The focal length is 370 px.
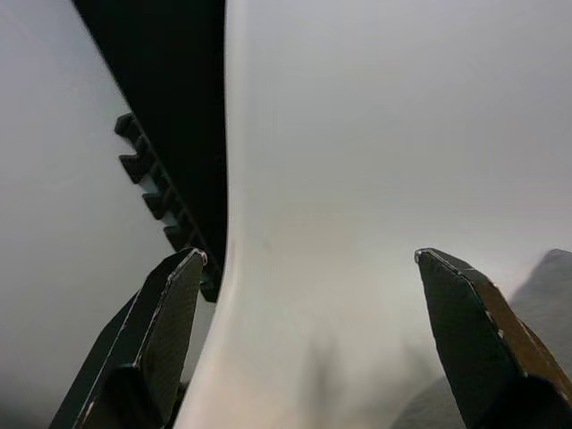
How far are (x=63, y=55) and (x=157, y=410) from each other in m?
0.417

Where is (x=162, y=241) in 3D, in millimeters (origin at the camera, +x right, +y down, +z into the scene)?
(-175, 38, 503)

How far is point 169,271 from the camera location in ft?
0.290

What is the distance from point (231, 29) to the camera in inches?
11.85

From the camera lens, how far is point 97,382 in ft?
0.208

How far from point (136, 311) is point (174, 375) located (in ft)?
0.061

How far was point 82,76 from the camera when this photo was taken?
1.273 feet

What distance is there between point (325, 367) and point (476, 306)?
0.243 metres

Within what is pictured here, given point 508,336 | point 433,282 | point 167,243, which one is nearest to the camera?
point 508,336

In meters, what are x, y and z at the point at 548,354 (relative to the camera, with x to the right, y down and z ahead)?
(0.049, 0.027, 0.069)

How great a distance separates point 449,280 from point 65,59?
16.98 inches

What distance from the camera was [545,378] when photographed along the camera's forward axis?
64mm

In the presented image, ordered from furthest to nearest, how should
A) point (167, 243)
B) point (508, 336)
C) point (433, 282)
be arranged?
point (167, 243)
point (433, 282)
point (508, 336)

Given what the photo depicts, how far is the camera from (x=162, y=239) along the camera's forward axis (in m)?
0.502

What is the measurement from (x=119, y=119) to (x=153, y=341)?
39.4 centimetres

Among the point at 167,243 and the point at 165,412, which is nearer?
the point at 165,412

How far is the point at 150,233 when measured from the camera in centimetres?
49.2

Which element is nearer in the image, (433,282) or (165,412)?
(165,412)

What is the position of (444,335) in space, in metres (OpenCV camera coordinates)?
(0.040, 0.032, 0.094)

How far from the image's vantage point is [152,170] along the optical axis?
429mm

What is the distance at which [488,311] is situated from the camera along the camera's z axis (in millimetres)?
76

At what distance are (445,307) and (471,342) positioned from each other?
0.047 ft
